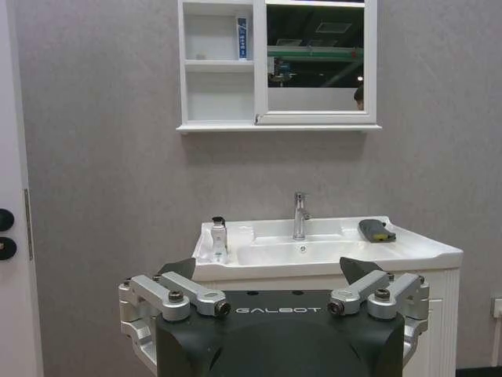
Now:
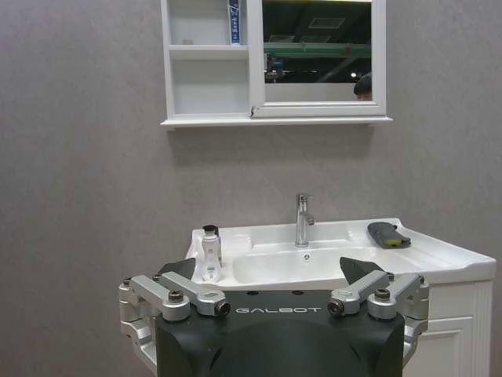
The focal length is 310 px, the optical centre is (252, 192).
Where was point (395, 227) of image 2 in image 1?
[384, 224]
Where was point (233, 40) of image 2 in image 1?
[241, 55]
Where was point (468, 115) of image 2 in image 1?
[453, 124]
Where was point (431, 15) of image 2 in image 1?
[419, 33]
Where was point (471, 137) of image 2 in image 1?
[456, 144]
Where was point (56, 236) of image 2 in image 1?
[82, 226]
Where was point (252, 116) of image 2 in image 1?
[256, 123]
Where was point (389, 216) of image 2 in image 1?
[379, 214]
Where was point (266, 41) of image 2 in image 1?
[269, 56]
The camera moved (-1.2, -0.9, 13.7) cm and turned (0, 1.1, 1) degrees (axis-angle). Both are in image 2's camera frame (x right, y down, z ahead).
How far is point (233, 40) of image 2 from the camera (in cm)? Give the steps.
In image 1: (241, 55)
Lens distortion: small
Corrected for the turn = (241, 55) rotated by (0, -1.1, -1) degrees = (233, 55)
Parallax in y = 55 − 40 = 15 px
Pixels from centre = 55 − 192 = -137 px
Depth = (focal length × move down − pixels from centre × move ahead) / parallax = (310 × (-0.9) − (-137) × 13.7) / 15 = (-279 − (-1876.9)) / 15 = 1597.9 / 15 = 106.5 cm
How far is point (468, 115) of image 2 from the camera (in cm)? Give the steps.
In image 1: (453, 124)
Lens distortion: small
Corrected for the turn = (453, 124) rotated by (0, -1.1, -1) degrees = (443, 121)
Parallax in x = 443 − 468 = -25 px
Pixels from centre = 443 − 252 = 191 px
Depth = (focal length × move right − pixels from centre × move ahead) / parallax = (310 × (-1.2) − 191 × 13.7) / (-25) = (-372 − 2616.7) / (-25) = -2988.7 / (-25) = 119.5 cm
